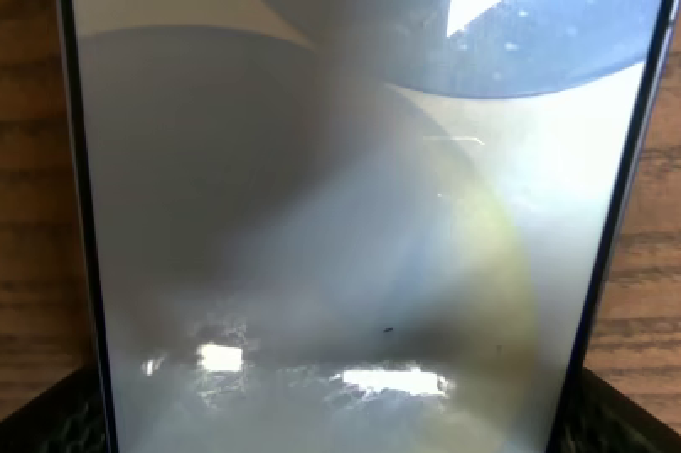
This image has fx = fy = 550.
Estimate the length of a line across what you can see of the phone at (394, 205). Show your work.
Physical span ≈ 7.3 cm
Edge pixels: (81, 205), (622, 205)
Span in pixels = 622 − 81 = 541 px
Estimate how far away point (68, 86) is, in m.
0.070
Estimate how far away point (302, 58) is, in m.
0.066
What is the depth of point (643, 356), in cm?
9.4
